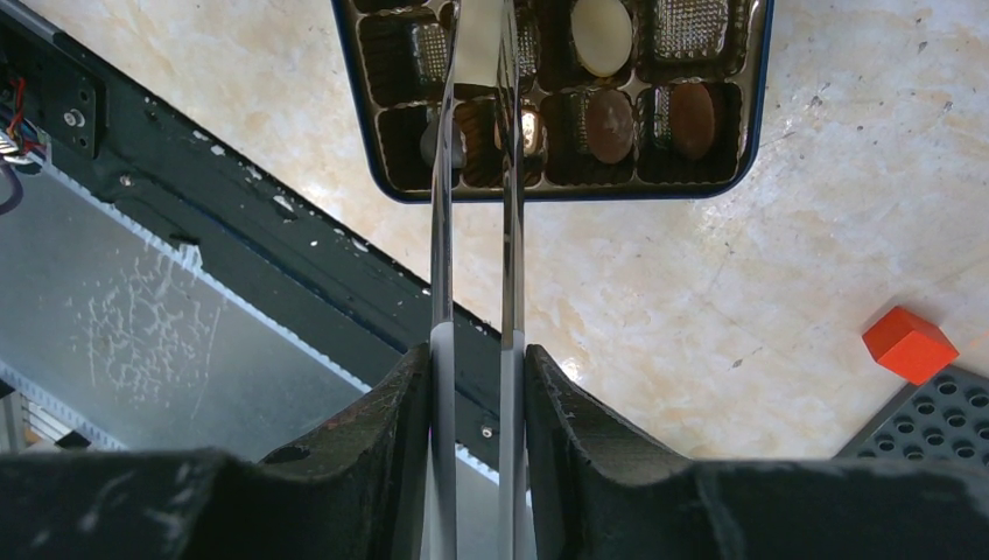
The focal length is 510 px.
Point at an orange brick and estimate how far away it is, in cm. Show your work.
Position in the image: (911, 349)
Opposite edges: (884, 366), (934, 325)
Size in pixels = √((934 - 884)² + (366 - 325)²) = 65 px
True size ≈ 3.2 cm
Depth = focal length · true size / size in pixels = 510 · 3.2 / 65 = 25.1 cm
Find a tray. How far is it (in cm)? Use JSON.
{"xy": [702, 37], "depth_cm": 23.0}
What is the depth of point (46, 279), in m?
0.508
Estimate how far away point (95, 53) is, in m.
0.362
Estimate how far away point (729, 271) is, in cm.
28.8
